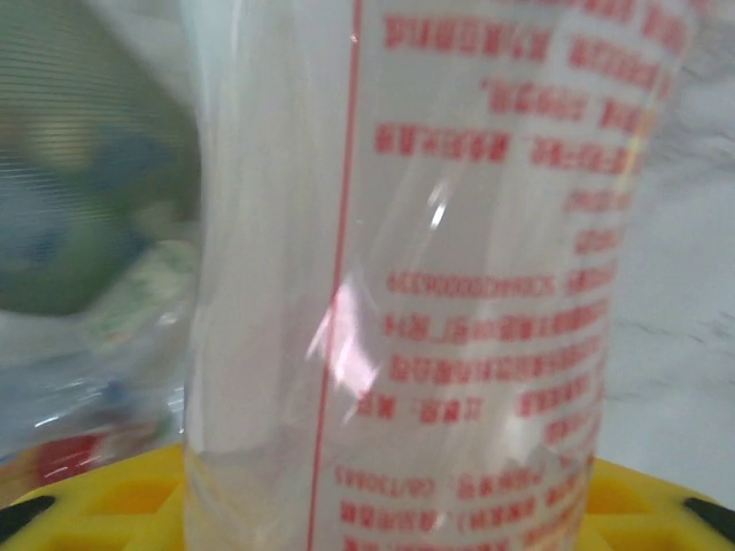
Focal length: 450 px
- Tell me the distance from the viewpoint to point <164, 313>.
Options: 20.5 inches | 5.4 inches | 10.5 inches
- 10.5 inches
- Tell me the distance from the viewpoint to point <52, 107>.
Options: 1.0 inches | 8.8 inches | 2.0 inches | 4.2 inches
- 8.8 inches
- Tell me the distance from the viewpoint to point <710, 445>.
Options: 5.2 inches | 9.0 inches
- 9.0 inches
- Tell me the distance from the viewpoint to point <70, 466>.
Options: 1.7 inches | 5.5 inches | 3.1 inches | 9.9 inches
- 9.9 inches
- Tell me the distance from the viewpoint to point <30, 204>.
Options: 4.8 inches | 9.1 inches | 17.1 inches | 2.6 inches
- 9.1 inches
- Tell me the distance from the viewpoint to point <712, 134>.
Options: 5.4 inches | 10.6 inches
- 10.6 inches
